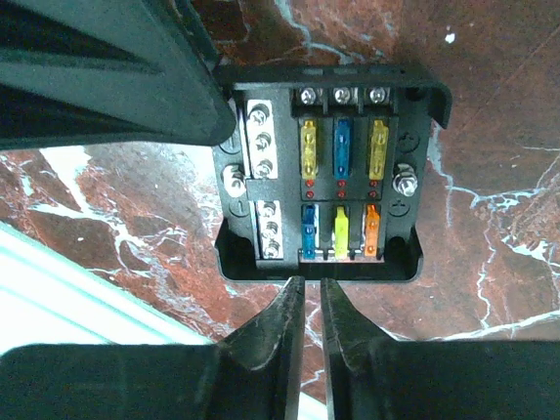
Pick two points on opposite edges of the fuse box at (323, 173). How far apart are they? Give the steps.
Physical span ≈ 8.3 cm
Endpoints: (216, 173), (422, 173)
Span in the image = 422 − 216 = 206 px
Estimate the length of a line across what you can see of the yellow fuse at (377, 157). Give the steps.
Physical span ≈ 2.2 cm
Endpoints: (375, 180), (381, 120)
Span in the image = √((381 − 375)² + (180 − 120)²) = 60 px
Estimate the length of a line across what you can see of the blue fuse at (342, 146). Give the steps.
Physical span ≈ 2.2 cm
Endpoints: (341, 179), (343, 118)
Span in the image = √((343 − 341)² + (179 − 118)²) = 61 px
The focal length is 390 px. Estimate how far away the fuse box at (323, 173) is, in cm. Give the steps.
Distance from the camera = focal length × physical span ÷ span in the image = 390 × 8.3 ÷ 206 = 15.7 cm
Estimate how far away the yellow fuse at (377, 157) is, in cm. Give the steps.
Distance from the camera = focal length × physical span ÷ span in the image = 390 × 2.2 ÷ 60 = 14.3 cm
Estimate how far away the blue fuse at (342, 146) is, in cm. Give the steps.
Distance from the camera = focal length × physical span ÷ span in the image = 390 × 2.2 ÷ 61 = 14.1 cm
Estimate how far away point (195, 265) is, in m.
0.21
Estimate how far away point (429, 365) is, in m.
0.03
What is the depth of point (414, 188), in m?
0.15
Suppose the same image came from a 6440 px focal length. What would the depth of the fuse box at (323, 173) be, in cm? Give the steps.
Distance from the camera = focal length × physical span ÷ span in the image = 6440 × 8.3 ÷ 206 = 259.5 cm
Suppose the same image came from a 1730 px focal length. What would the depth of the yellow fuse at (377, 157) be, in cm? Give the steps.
Distance from the camera = focal length × physical span ÷ span in the image = 1730 × 2.2 ÷ 60 = 63.4 cm
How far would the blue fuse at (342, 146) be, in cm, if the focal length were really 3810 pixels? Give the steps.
Distance from the camera = focal length × physical span ÷ span in the image = 3810 × 2.2 ÷ 61 = 137.4 cm
